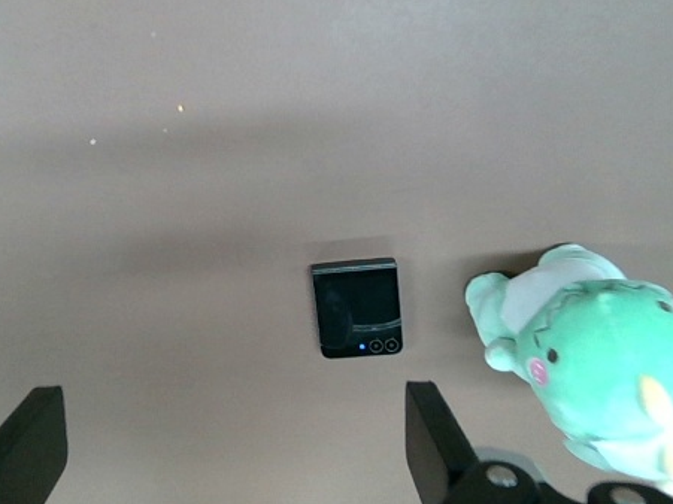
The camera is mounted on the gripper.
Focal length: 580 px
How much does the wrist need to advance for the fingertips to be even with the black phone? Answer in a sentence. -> The axial distance from the jaws to the black phone is 319 mm.
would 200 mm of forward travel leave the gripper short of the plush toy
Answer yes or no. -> no
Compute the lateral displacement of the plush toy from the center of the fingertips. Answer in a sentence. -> The side offset from the fingertips to the plush toy works out to 200 mm right.
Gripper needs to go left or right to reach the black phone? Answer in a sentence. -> From the hand's current position, the black phone is to the right.
